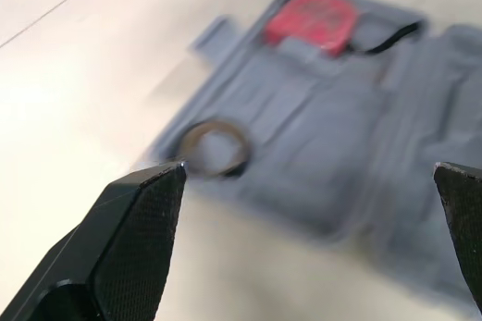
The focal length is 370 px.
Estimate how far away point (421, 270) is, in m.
0.162
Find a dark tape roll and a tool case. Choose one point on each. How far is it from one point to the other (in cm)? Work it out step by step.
Dark tape roll: at (191, 137), depth ≈ 22.1 cm
Tool case: at (350, 130), depth ≈ 22.4 cm
Offset across the image ≈ 9.7 cm
Depth offset = 22.4 - 22.1 = 0.3 cm
Straight-line distance = √(offset across the image² + depth offset²) = √(9.7² + 0.3²) = 9.7 cm
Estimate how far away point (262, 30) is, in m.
0.273
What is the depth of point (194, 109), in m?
0.231
